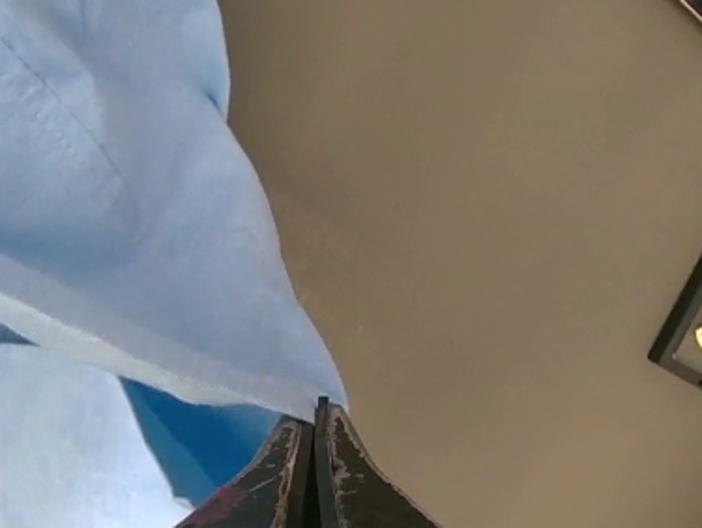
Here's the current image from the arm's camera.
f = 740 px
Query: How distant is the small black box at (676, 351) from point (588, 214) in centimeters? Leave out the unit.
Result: 8.7
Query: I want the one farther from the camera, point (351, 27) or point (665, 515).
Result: point (665, 515)
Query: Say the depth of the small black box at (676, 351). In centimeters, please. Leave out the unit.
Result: 37.4
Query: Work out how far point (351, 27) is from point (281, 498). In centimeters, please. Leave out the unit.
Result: 25.9
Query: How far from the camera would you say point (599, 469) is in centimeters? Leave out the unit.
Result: 38.1
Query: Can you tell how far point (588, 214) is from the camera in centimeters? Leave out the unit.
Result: 35.8
